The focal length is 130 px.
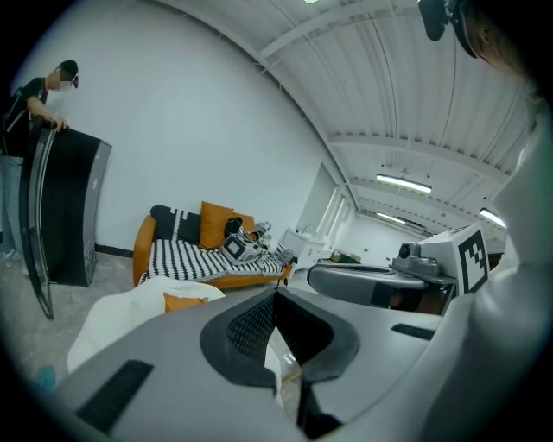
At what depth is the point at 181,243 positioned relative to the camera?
115.2 cm

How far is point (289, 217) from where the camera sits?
2508 mm

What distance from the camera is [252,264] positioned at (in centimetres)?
136.0

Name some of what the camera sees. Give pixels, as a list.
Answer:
- white seat [120,321]

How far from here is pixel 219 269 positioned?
102.7 cm

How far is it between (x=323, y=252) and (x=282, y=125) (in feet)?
13.16

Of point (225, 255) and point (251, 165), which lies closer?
point (225, 255)

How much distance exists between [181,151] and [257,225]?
1306mm

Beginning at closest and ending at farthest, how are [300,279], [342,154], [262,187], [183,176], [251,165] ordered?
[183,176] < [251,165] < [262,187] < [300,279] < [342,154]

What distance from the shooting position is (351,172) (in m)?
3.32

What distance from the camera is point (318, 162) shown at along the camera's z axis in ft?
8.61

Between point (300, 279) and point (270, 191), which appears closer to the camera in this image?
point (270, 191)

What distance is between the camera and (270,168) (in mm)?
1846

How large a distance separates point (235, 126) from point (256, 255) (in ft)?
4.97

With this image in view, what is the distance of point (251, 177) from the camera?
1699mm

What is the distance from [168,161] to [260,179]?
1154 mm

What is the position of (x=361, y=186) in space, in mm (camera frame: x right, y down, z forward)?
(2629, -1075, 3481)

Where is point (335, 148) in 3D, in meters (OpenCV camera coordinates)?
(1.362, -1.668, 2.553)
